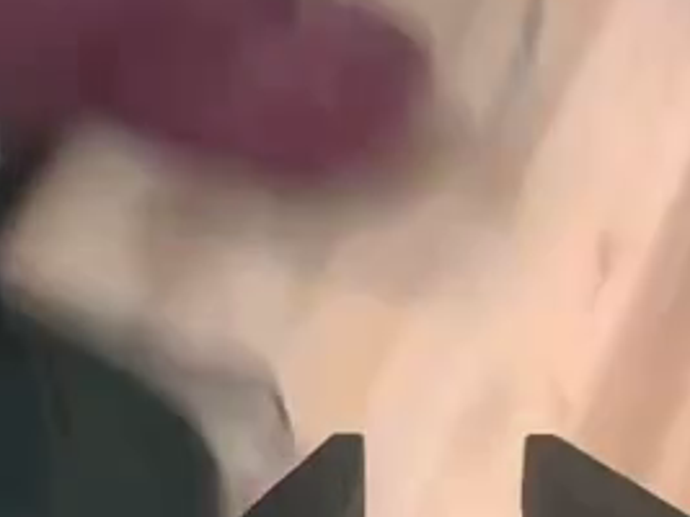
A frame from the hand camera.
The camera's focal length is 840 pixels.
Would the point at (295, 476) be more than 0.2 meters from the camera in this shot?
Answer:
No
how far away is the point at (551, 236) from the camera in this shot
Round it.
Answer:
0.41 meters
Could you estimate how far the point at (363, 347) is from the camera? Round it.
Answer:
0.40 meters
